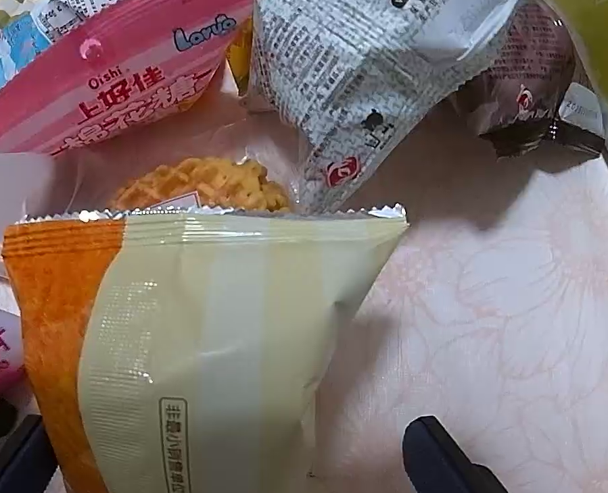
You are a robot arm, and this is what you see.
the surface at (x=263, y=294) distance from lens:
8.1 cm
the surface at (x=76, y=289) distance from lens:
8.1 cm
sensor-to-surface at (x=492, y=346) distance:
13.8 cm
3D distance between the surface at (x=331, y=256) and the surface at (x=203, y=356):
3.3 cm
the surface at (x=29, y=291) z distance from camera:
8.2 cm
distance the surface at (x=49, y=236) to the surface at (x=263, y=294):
5.4 cm
